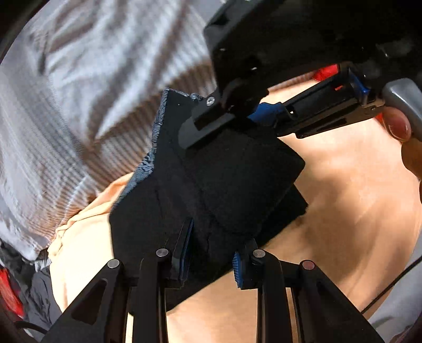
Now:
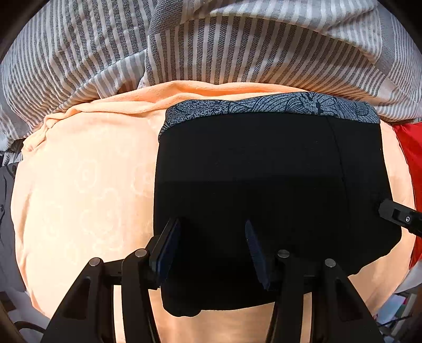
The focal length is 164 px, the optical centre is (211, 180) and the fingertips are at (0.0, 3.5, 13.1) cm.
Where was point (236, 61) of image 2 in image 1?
[133, 151]
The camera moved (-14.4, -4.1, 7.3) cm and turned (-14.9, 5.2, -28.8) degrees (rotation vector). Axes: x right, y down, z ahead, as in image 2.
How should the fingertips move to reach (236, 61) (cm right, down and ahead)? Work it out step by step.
Match in image 1: (133, 151)
Lens distortion: too large to triangulate
Depth ≈ 16.8 cm
Right of the camera ≈ 3.2 cm
Down from the camera ≈ -15.4 cm
From the fingertips = (right, down, depth) - fingertips = (3.2, -15.4, 16.8) - (0.0, 3.5, 13.1) = (3.2, -18.9, 3.7) cm
Between the fingers? no
